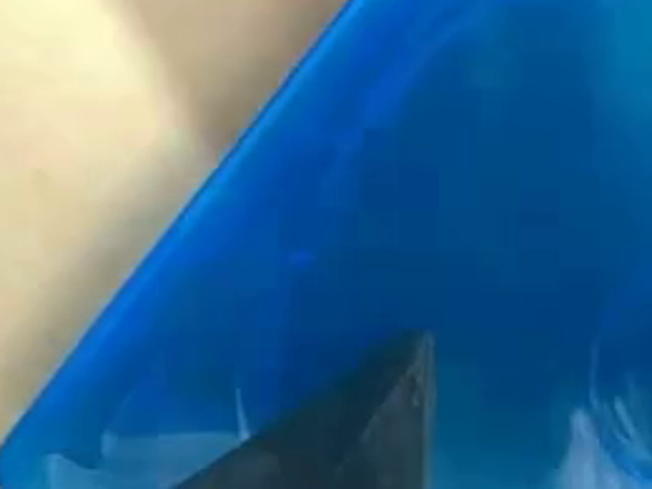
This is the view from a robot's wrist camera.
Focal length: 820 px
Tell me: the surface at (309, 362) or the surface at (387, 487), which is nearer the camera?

the surface at (387, 487)

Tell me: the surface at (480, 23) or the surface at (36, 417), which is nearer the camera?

the surface at (480, 23)

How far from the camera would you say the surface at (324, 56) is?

11.1 cm

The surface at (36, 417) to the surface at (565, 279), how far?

7.9 cm

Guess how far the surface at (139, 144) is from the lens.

11.9 cm

